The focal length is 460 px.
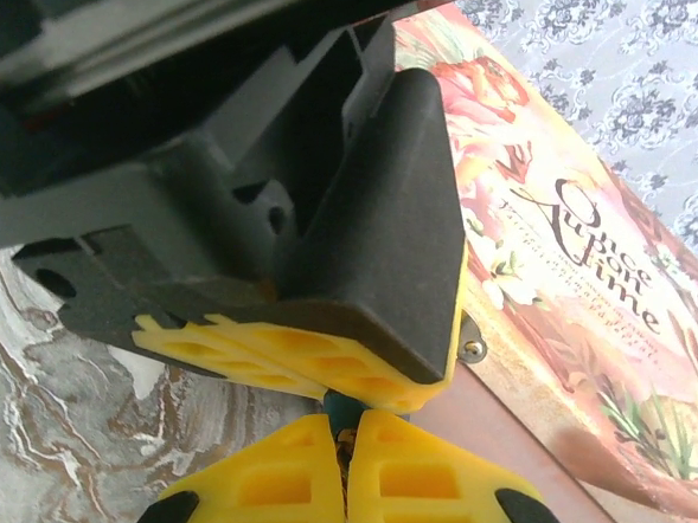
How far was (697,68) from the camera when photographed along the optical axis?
15.19 inches

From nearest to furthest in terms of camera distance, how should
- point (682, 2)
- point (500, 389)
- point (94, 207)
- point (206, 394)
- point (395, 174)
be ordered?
1. point (94, 207)
2. point (395, 174)
3. point (500, 389)
4. point (206, 394)
5. point (682, 2)

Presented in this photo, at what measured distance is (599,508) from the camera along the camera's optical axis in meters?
0.132

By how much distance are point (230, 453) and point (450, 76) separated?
17.2cm

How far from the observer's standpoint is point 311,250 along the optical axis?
0.060m

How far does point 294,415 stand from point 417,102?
142 mm

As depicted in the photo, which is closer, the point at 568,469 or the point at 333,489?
the point at 333,489

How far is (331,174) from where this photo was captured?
68 mm

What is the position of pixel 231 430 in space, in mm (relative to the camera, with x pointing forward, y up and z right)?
(166, -61, -43)

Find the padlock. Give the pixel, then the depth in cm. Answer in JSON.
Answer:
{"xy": [341, 412], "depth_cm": 8.8}

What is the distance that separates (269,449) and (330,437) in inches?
0.42

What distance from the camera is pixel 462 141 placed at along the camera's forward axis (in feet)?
0.562

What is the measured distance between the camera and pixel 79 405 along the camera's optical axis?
0.140 metres

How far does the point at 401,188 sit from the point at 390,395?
0.130ft

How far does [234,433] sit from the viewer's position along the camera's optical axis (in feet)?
0.545

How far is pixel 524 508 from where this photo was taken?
5.9 cm

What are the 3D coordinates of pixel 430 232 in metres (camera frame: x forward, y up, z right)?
(0.077, 0.005, 0.013)

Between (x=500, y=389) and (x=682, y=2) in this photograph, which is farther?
(x=682, y=2)
